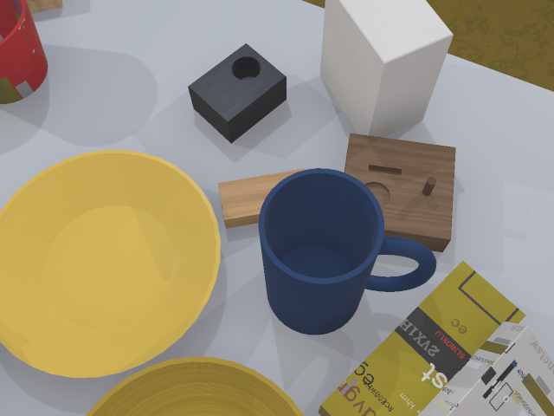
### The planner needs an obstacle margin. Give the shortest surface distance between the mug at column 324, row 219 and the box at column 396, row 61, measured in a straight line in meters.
0.089 meters

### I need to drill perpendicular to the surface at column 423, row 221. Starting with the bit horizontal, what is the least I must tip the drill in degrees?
90 degrees

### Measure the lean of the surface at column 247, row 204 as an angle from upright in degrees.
90 degrees

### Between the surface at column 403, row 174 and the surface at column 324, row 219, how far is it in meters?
0.080 meters

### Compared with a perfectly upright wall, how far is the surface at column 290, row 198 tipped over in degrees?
0 degrees

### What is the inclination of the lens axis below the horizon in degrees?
65 degrees

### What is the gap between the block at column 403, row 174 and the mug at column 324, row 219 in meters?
0.009 meters

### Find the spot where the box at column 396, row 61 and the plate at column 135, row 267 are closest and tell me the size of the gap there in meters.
0.130 meters

